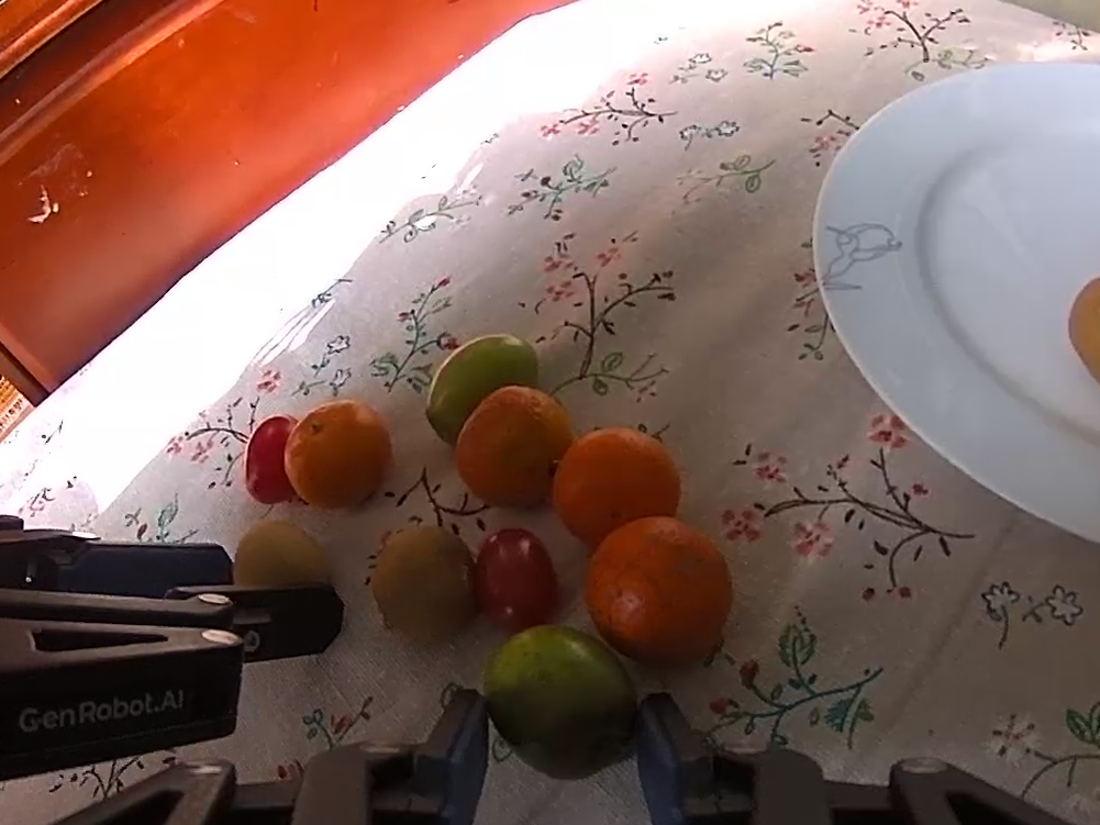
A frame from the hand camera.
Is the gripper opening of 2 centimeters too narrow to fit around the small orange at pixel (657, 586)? yes
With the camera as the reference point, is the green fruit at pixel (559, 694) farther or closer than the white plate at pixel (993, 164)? closer
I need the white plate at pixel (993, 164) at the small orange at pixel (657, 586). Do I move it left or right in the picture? left
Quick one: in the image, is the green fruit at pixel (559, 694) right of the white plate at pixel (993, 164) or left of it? left
